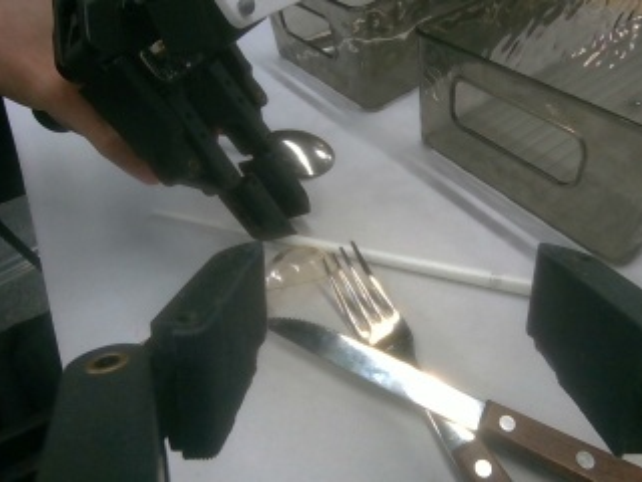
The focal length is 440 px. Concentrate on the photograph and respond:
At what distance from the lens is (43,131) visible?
0.395m

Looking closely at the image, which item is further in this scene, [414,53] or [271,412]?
[414,53]

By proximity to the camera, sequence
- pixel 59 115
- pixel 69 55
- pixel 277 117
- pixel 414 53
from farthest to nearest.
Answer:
pixel 277 117, pixel 414 53, pixel 59 115, pixel 69 55

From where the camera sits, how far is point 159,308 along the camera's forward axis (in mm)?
240

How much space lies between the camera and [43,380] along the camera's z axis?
277 millimetres

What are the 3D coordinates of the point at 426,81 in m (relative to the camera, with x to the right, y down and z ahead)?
(0.063, -0.094, 0.252)

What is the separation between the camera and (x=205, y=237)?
0.271m

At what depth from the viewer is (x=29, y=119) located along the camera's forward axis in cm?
41.4

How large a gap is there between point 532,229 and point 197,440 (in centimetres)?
20.9

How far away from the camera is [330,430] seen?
0.179 m

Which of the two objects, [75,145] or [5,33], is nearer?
[5,33]

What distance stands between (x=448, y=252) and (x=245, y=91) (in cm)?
13.7

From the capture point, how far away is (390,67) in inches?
12.22

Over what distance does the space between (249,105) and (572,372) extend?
0.201 meters

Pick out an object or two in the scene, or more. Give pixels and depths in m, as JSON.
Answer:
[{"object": "knife", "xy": [386, 370], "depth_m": 0.184}]

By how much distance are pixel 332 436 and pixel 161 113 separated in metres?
0.150

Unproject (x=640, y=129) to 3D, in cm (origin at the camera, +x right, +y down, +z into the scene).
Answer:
(12.1, -4.2, 15.4)

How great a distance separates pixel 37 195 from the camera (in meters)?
0.332
